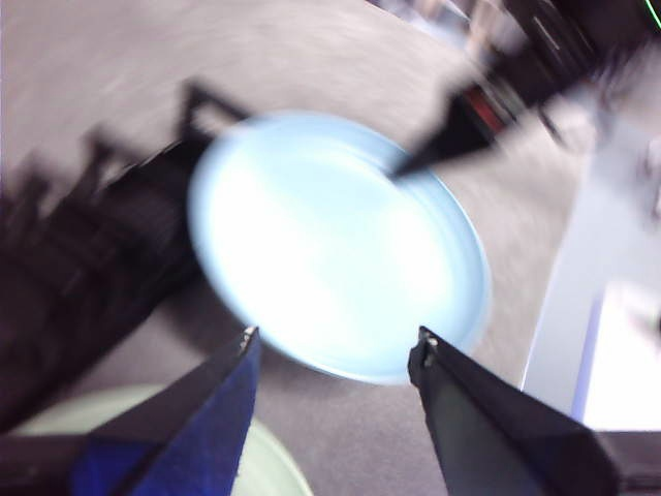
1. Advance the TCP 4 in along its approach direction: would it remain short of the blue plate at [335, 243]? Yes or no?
Yes
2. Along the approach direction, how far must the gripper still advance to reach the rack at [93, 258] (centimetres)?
14.6
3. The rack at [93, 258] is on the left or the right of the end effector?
left
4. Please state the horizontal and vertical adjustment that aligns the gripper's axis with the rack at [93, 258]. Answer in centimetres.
14.6 left / 3.2 down
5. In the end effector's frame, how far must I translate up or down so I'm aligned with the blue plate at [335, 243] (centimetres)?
4.8 down
